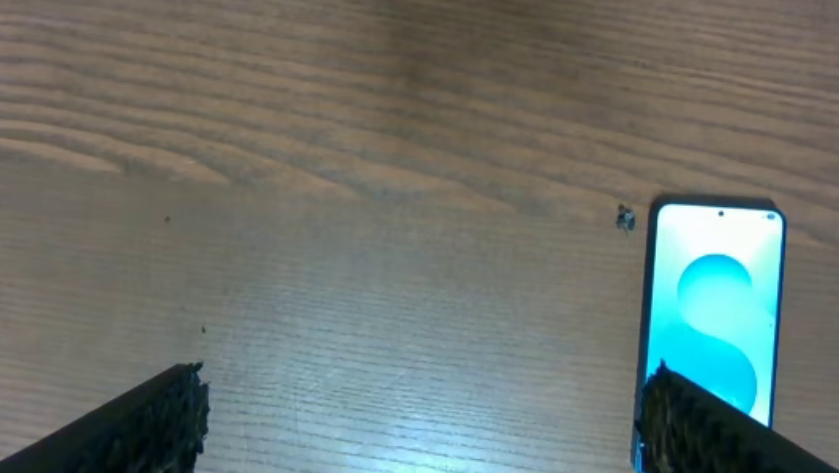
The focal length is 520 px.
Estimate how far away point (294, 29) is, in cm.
28.6
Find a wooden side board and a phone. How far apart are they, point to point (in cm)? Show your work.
Wooden side board: pixel (411, 334), depth ≈ 28.8 cm
Phone: pixel (716, 236), depth ≈ 28.3 cm
Offset in the image plane ≈ 17.8 cm
Depth offset = 28.8 − 28.3 = 0.5 cm
Total distance = √(offset in the image plane² + depth offset²) = √(17.8² + 0.5²) = 17.8 cm
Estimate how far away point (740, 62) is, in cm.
29.3
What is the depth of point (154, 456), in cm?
8.0
